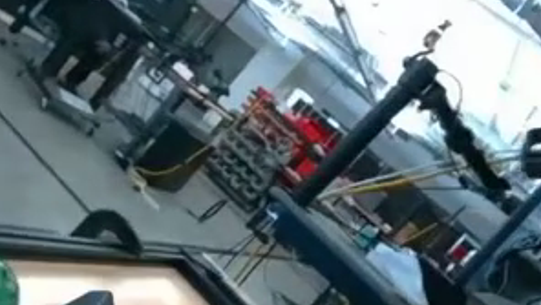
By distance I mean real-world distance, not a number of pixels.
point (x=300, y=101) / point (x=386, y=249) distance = 2.84 m
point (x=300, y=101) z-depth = 4.15 m
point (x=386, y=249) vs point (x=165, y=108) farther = point (x=165, y=108)
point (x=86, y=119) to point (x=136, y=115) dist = 0.45 m
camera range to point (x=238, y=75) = 4.34 m
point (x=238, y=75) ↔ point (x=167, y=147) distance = 0.81 m
